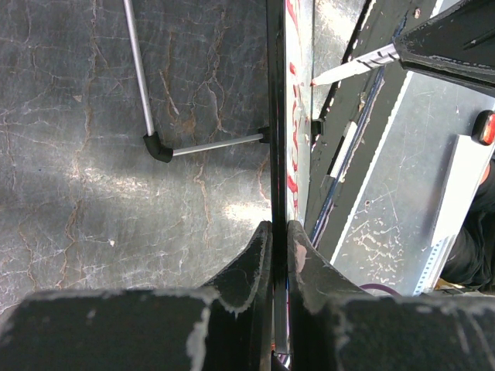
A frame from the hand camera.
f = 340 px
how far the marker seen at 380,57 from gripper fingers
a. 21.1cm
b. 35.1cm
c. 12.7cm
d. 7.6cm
c.
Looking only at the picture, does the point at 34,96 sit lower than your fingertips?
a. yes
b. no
b.
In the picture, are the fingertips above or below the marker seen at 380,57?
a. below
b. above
a.
